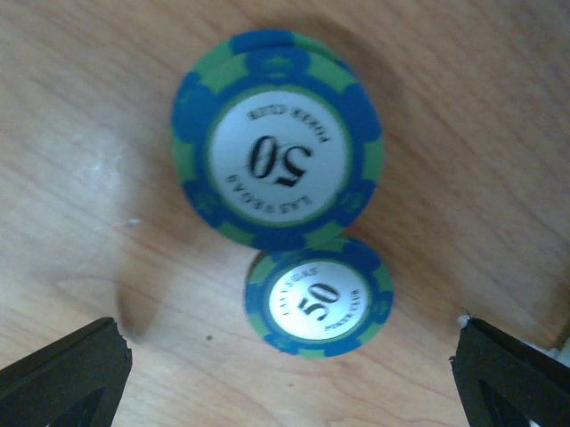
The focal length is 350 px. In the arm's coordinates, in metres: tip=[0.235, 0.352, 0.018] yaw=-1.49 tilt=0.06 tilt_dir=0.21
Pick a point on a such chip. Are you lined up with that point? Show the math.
Such chip: at (317, 302)
Where the gripper would land: (289, 332)
Offset right in the image ≈ 0.008 m
Offset up in the image ≈ 0.010 m
Image right, in the arm's axes = (cos(yaw), sin(yaw)) = (cos(-1.49), sin(-1.49)) = (0.081, -0.997)
Image up, in the arm's axes = (-sin(yaw), cos(yaw)) = (0.997, 0.081)
Move = offset right * image right + offset up * image up = 0.008 * (0.081, -0.997) + 0.010 * (0.997, 0.081) = (0.011, -0.007) m
New position = tip + move = (0.235, 0.352) + (0.011, -0.007) = (0.246, 0.345) m
Distance to move = sqrt(0.011^2 + (-0.007)^2) = 0.013 m
Lined up (within 0.02 m)? 0.013 < 0.02, so yes
